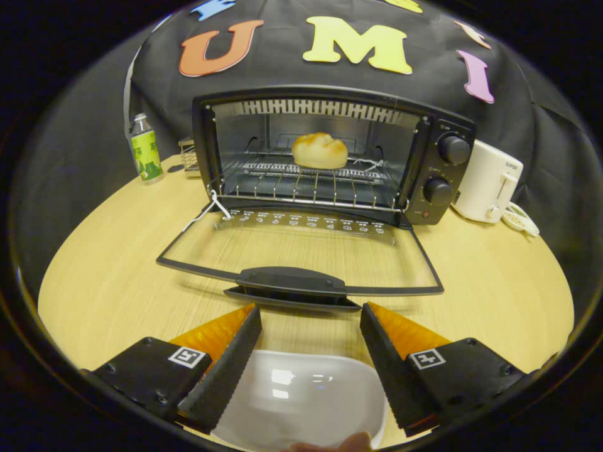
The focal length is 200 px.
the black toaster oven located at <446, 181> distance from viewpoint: 19.3 cm.
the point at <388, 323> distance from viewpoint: 10.5 cm.
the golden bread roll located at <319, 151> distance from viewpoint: 23.7 cm.
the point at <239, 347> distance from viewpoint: 9.1 cm.
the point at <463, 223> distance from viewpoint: 27.6 cm.
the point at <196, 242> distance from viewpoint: 23.7 cm.
